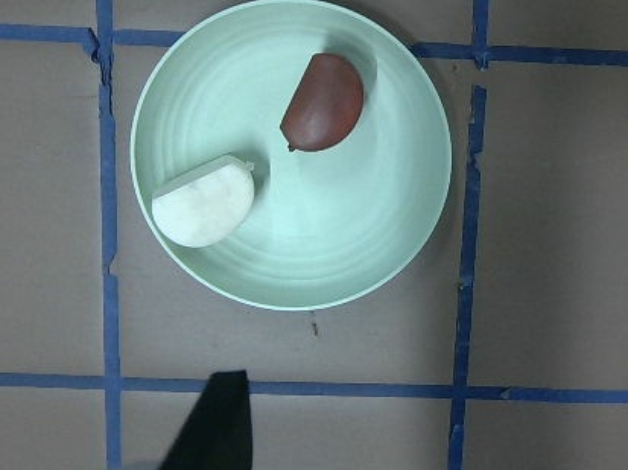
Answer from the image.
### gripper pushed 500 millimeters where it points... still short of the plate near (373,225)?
No

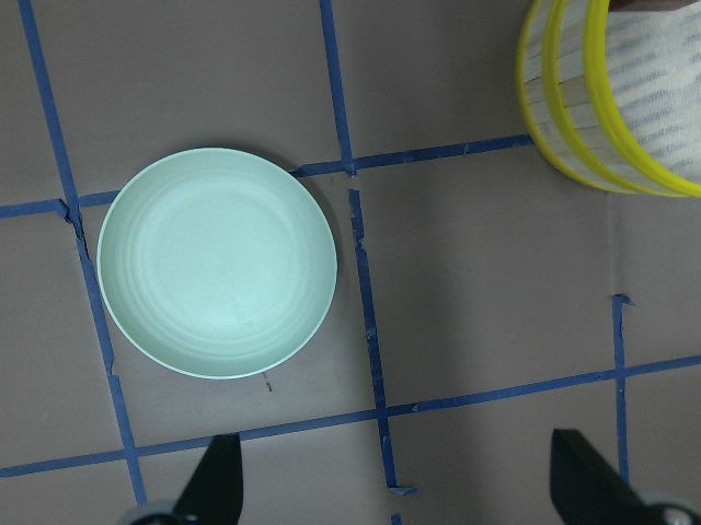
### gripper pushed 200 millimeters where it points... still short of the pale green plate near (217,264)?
Yes

